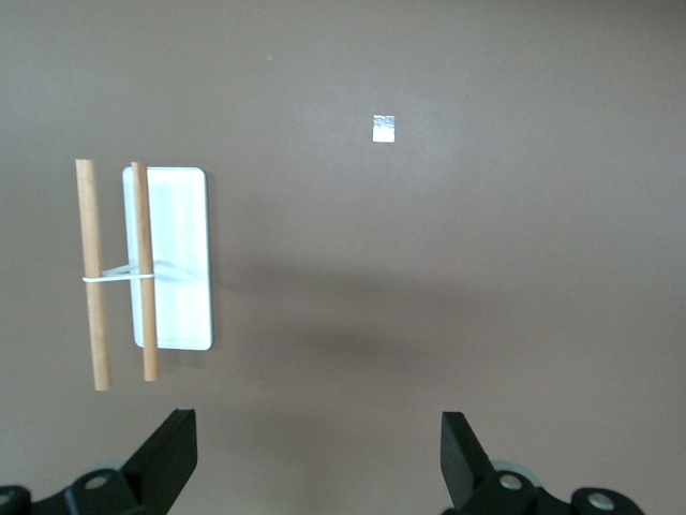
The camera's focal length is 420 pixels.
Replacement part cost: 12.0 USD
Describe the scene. A plain greyish-brown surface fills the view, with a white rounded panel holding two upright rods on the left and a small pale, shiny square toward the upper middle. Two black gripper fingers reach in from the bottom edge. Soft shadows fall across the middle of the surface.
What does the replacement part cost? 12.0 USD
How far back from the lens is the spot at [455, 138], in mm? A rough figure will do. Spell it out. four hundred ninety-three millimetres
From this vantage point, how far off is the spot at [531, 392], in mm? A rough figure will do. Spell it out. five hundred thirty-eight millimetres
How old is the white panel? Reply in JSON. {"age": null, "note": "can't tell from the photo"}
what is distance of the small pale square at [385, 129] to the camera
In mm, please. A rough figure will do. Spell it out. four hundred ninety-eight millimetres
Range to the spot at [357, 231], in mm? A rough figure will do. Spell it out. five hundred twenty-one millimetres
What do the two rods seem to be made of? They seem to be made of wood.
